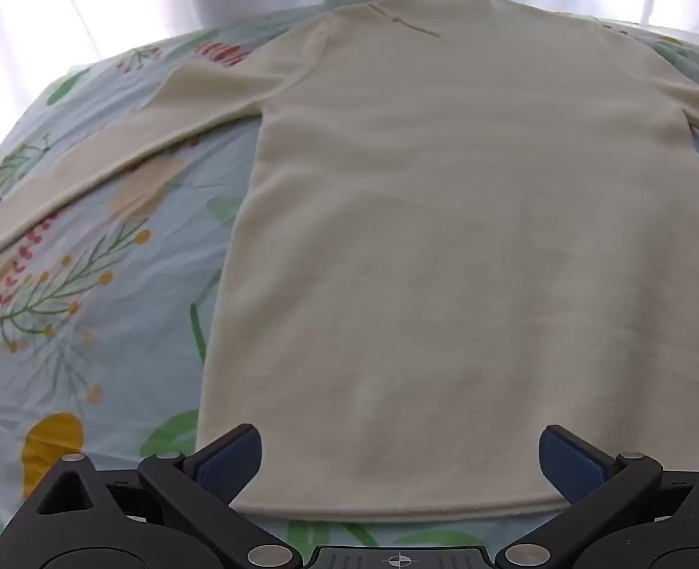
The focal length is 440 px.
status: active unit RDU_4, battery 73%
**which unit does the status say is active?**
RDU_4

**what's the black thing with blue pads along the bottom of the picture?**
a robot gripper

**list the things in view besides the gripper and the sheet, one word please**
sweater

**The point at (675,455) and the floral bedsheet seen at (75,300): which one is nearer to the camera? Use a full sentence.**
Comparing how far the point at (675,455) and the floral bedsheet seen at (75,300) are from the camera, the nearer is the point at (675,455).

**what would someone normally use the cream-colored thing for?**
wearing to keep warm

